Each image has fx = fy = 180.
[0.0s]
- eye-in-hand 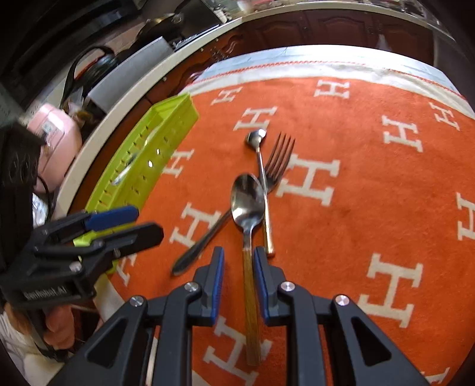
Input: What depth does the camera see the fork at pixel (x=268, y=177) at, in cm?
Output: 15.5 cm.
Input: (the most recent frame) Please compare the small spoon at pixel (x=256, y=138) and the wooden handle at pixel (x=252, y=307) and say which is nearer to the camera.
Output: The wooden handle.
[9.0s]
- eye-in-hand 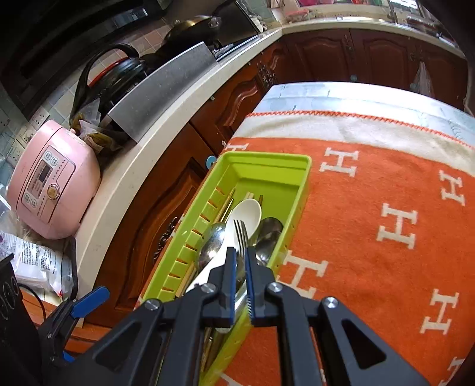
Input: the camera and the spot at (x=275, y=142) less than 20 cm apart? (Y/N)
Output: N.
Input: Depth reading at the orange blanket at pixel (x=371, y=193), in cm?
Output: 16.2 cm.
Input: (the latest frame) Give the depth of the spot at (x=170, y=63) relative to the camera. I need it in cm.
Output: 30.0 cm.
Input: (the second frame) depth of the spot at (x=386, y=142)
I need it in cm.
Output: 17.7 cm.
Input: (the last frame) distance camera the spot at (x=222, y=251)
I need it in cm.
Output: 18.4 cm.
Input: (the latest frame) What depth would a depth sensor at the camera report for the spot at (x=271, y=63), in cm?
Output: 56.5 cm.
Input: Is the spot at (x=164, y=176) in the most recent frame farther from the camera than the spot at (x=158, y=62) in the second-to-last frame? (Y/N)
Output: N.
